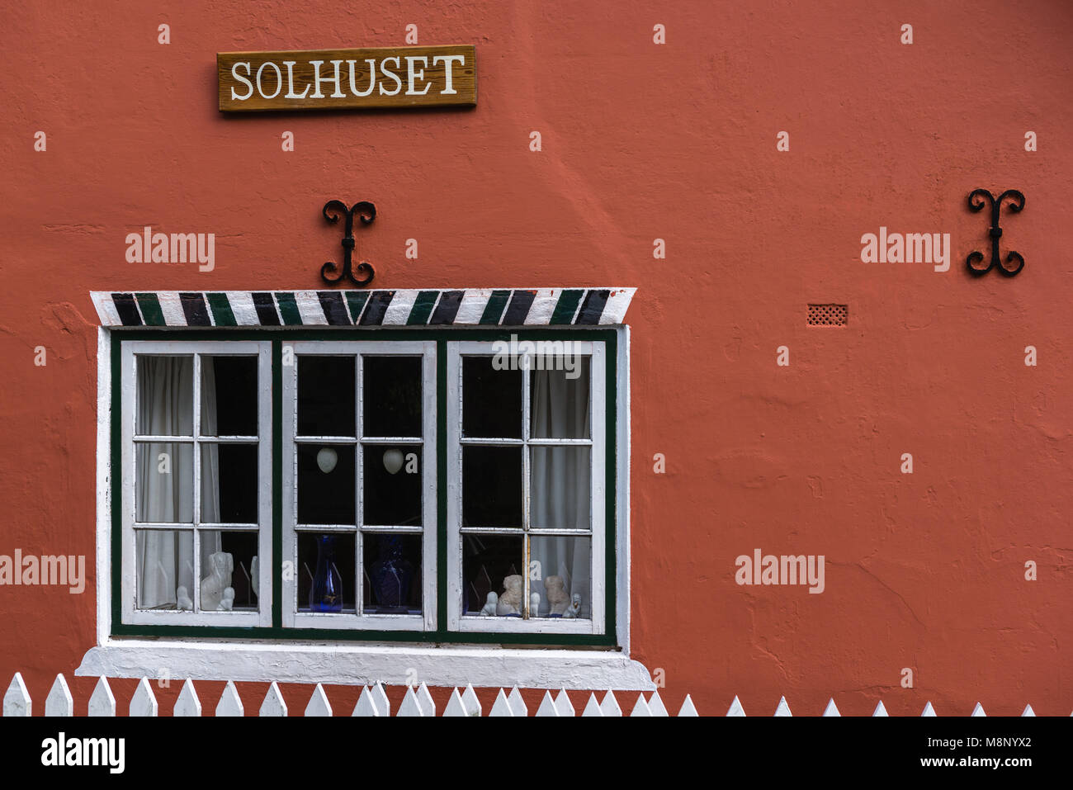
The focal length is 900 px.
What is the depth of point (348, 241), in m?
4.16
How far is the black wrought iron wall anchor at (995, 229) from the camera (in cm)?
393.4
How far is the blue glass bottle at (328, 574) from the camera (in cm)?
428.1
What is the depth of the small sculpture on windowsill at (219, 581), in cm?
433.6
